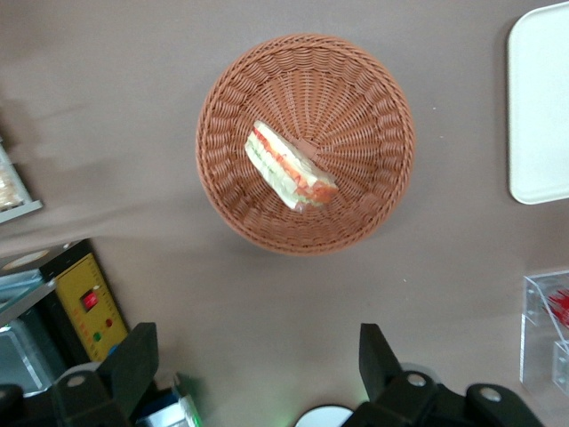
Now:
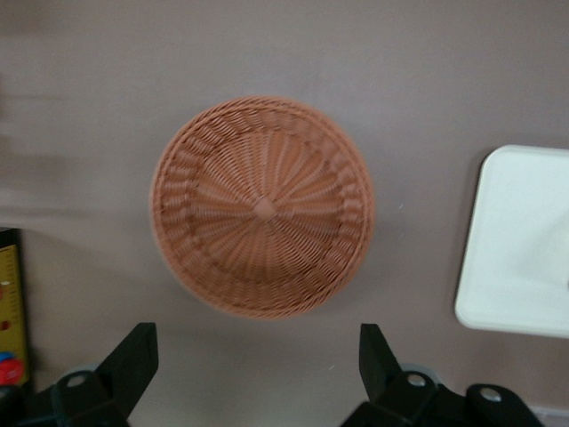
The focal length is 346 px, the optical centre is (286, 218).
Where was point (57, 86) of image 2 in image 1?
[77, 95]
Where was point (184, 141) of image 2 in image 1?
[213, 108]
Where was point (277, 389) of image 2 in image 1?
[360, 312]
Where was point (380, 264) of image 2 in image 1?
[428, 170]
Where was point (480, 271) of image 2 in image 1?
[527, 148]
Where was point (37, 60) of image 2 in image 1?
[51, 75]
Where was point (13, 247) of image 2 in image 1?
[90, 255]
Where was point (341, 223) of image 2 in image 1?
[382, 141]
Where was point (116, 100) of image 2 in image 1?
[134, 90]
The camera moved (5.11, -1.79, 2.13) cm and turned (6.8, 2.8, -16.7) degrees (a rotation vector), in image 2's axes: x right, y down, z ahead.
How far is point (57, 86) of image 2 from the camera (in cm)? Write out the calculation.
Same point in image 1: (77, 95)
Lens distortion: small
Without the rotation = (77, 95) rotated by (-6.8, -2.8, 16.7) degrees = (102, 81)
Parallax in x = 102 - 57 = 45 px
Pixels from centre = 102 - 286 = -184 px
Depth = (focal length × move right - pixels from centre × move ahead) / parallax = (346 × 5.11 - (-184) × 2.13) / 45 = (1768.06 - (-391.92)) / 45 = 2159.98 / 45 = 48.0 cm
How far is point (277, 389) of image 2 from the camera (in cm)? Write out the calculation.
Same point in image 1: (360, 312)
Lens distortion: small
Without the rotation = (360, 312) rotated by (-6.8, -2.8, 16.7) degrees = (308, 372)
Parallax in x = 308 - 277 = 31 px
Pixels from centre = 308 - 286 = 22 px
Depth = (focal length × move right - pixels from centre × move ahead) / parallax = (346 × 5.11 - 22 × 2.13) / 31 = (1768.06 - 46.86) / 31 = 1721.2 / 31 = 55.5 cm
